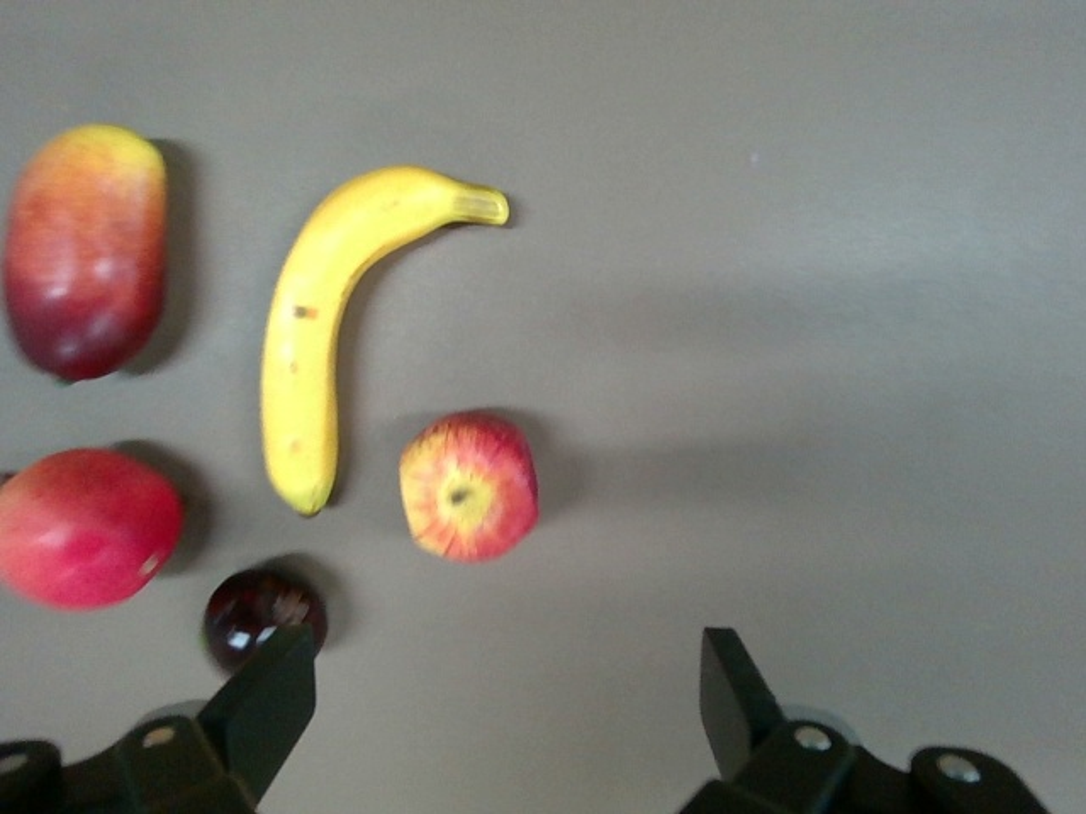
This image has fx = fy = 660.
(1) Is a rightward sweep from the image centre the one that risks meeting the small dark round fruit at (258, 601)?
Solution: no
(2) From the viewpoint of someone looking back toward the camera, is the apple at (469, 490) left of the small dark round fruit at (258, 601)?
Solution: yes
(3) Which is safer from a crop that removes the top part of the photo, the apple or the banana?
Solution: the apple
